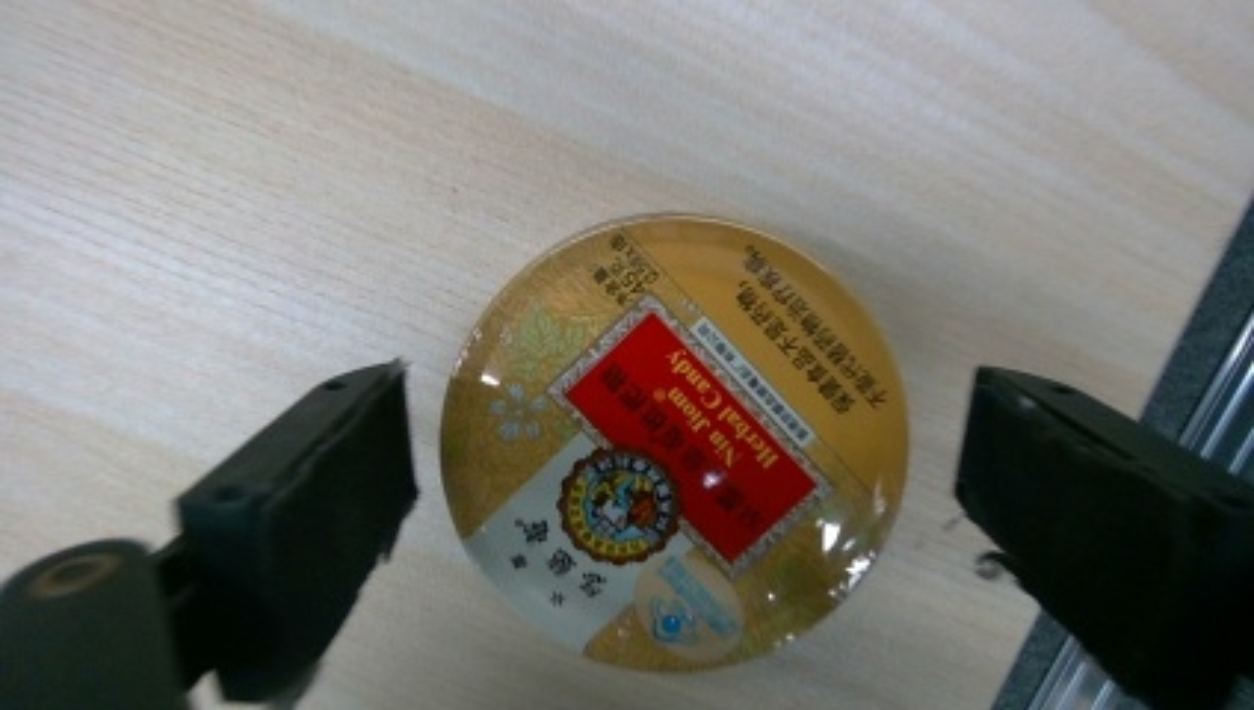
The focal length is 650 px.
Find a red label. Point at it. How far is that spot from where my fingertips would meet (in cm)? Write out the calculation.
Where the fingertips would meet: pixel (676, 392), depth ≈ 11.2 cm
Red label: pixel (652, 394), depth ≈ 9.4 cm
Forward = object depth - fingertip depth = 9.4 - 11.2 = -1.8 cm
Right of the fingertips ≈ -0.5 cm
Down from the fingertips ≈ -0.1 cm
Distance = √(forward² + right² + down²) = √((-1.8)² + (-0.5)² + (-0.1)²) = 1.9 cm
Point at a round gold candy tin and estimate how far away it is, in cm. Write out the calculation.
Location: (672, 430)
Edge pixels: (512, 604), (836, 280)
Size in pixels = √((836 - 512)² + (604 - 280)²) = 458 px
Physical size ≈ 6.9 cm
Distance = focal length × physical size / size in pixels = 650 × 6.9 / 458 = 9.8 cm
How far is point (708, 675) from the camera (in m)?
0.125
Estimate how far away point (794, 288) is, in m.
0.093
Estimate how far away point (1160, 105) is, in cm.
11.3
